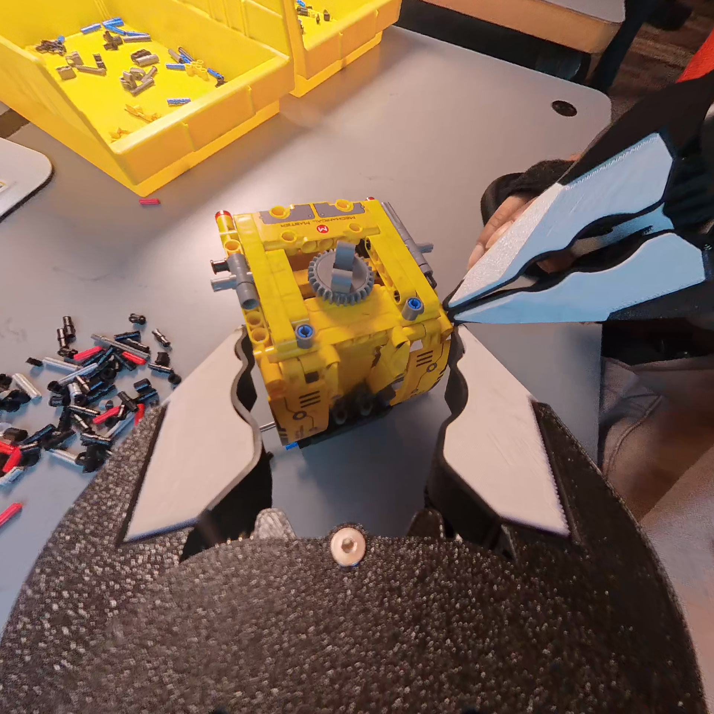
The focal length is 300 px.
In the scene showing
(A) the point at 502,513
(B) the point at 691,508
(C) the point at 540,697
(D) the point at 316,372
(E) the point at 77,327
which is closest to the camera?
(C) the point at 540,697

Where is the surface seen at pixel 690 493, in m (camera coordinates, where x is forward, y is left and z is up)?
(0.158, -0.176, -0.072)

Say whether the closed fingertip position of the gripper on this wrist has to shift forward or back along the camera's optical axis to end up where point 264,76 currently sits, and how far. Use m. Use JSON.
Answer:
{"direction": "forward", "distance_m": 0.130}

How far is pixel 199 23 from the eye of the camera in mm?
321

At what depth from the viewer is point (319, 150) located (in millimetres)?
325

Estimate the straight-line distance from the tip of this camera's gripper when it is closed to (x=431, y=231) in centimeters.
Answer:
19.2

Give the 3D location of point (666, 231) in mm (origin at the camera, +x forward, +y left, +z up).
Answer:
(122, -126, 51)

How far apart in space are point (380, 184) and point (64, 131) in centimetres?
27.7

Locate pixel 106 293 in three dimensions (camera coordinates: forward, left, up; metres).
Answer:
(0.234, 0.195, 0.049)

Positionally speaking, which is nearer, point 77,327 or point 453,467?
point 453,467

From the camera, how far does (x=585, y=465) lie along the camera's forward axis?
7.1 centimetres

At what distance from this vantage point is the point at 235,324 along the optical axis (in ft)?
0.771

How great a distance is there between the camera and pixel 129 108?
1.001 feet

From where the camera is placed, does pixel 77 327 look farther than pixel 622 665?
Yes

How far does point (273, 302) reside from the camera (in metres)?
0.119

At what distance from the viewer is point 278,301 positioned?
4.69 inches

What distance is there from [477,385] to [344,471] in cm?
13.3

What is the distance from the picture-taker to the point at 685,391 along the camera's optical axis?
0.226 m

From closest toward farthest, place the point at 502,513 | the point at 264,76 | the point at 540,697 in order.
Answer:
1. the point at 540,697
2. the point at 502,513
3. the point at 264,76

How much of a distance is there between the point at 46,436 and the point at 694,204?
14.10 inches

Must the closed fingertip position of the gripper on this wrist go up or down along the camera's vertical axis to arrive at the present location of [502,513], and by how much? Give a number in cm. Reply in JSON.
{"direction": "down", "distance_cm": 4.6}

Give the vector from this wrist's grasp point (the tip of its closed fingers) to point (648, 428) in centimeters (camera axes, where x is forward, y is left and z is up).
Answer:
(6.8, -21.5, -6.7)

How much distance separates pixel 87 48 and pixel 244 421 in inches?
21.25

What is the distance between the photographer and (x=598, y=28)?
0.387 m

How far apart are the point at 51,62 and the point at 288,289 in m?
0.473

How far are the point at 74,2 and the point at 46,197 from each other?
281 mm
